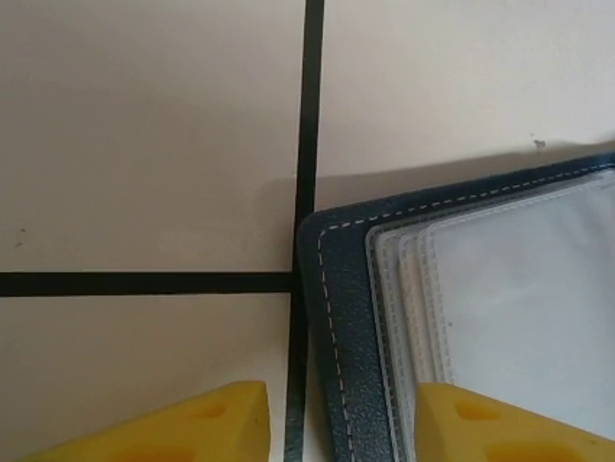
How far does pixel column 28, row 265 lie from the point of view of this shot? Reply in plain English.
Pixel column 28, row 265 has a depth from the camera of 9.4 cm.
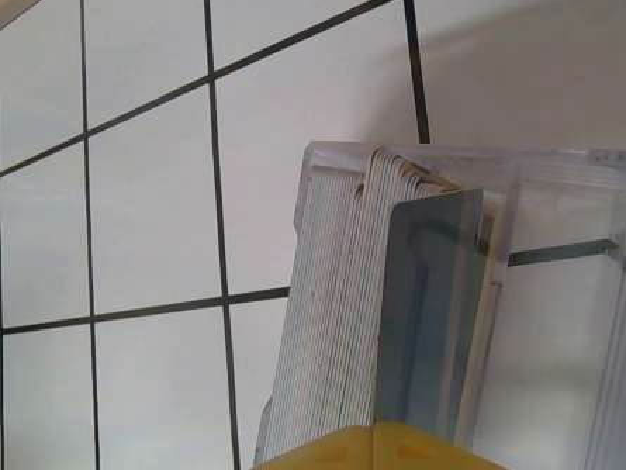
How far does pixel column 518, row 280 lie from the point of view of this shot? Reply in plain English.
Pixel column 518, row 280 has a depth from the camera of 16.2 cm.
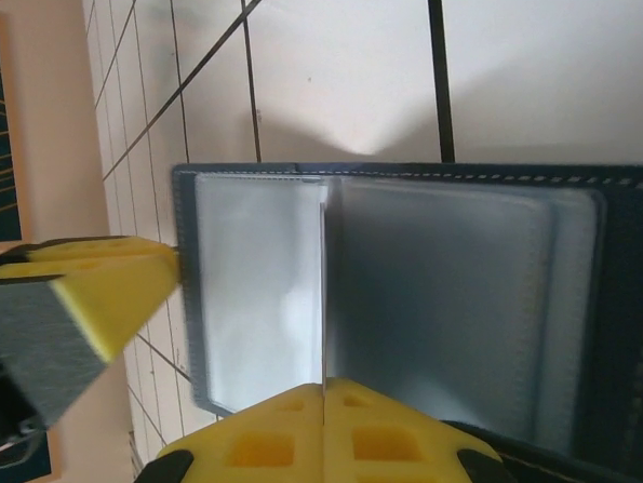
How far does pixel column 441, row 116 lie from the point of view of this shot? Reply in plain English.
Pixel column 441, row 116 has a depth from the camera of 10.2 cm.
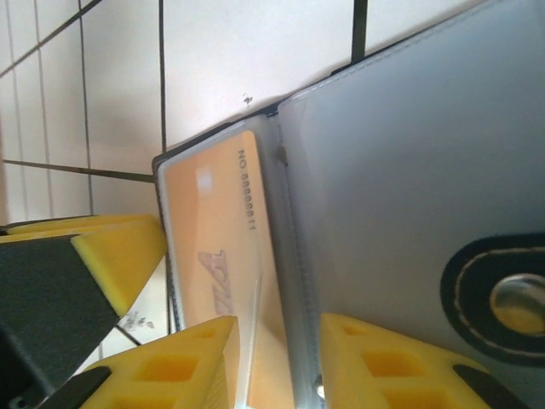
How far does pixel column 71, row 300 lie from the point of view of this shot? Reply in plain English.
Pixel column 71, row 300 has a depth from the camera of 11.7 cm.
